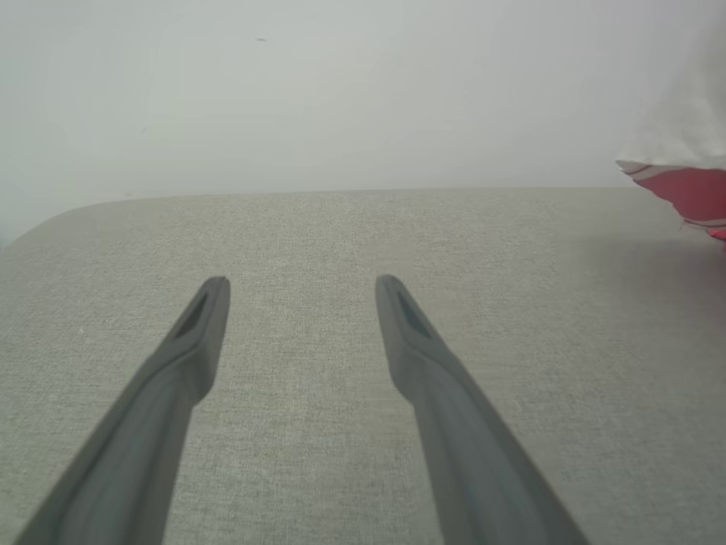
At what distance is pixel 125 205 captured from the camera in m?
0.423

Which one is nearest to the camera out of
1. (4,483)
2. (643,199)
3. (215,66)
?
(4,483)

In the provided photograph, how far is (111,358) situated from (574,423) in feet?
0.901

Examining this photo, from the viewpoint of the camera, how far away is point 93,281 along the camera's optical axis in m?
0.288

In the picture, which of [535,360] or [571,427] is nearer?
[571,427]

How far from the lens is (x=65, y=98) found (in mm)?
510

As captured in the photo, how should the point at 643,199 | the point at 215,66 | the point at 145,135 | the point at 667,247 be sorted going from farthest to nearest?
the point at 145,135 > the point at 215,66 > the point at 643,199 > the point at 667,247

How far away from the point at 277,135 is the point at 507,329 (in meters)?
0.468

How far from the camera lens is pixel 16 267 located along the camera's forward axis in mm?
315

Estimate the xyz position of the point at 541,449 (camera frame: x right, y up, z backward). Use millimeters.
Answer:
(88, -88, -195)

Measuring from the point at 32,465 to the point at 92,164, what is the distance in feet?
1.901

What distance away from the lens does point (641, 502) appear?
0.589ft

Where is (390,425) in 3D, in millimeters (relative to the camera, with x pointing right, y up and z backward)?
(14, -80, -200)

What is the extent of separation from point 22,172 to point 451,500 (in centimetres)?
83.5

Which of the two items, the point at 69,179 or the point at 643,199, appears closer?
the point at 643,199

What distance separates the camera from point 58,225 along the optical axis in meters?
0.388

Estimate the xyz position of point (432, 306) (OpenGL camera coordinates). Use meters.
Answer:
(0.047, -0.024, -0.269)

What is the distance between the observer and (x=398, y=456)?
0.188 meters

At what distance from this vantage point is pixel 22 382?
20.6 cm

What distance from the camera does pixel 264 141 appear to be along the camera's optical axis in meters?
0.576

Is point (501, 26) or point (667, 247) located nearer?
point (667, 247)

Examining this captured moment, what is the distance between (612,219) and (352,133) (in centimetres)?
36.5

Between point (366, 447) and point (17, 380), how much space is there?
0.731 ft
